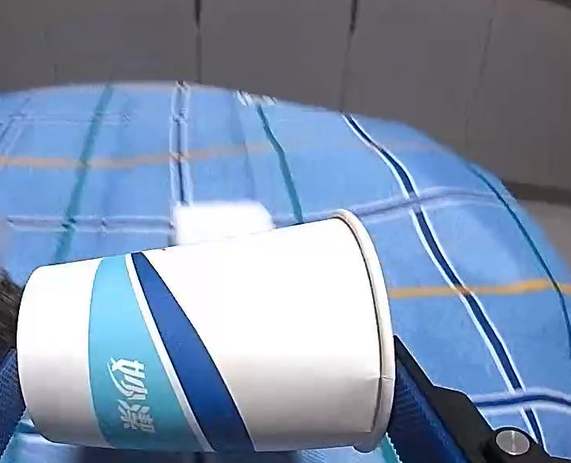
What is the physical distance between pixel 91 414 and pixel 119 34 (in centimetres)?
139.5

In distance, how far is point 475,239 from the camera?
0.308m

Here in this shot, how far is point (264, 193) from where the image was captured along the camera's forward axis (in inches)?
13.49

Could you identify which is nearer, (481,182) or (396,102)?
(481,182)

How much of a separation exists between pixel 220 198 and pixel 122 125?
0.483 feet

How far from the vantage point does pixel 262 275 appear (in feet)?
0.367

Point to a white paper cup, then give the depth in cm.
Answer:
[207,337], 10.4 cm

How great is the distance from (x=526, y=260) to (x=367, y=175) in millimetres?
131

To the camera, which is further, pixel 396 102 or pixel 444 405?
pixel 396 102

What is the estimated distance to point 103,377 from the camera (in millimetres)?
101

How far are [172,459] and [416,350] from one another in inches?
4.93

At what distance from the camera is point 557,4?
1218mm

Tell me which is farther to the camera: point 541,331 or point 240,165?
point 240,165

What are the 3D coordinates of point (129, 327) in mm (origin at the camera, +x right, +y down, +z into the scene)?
(-34, 22, 105)

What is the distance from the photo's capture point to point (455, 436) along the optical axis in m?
0.080

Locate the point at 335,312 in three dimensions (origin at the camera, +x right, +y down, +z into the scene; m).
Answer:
(0.011, 0.018, 0.106)

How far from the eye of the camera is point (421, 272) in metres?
0.284

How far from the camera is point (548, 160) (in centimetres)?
152.5
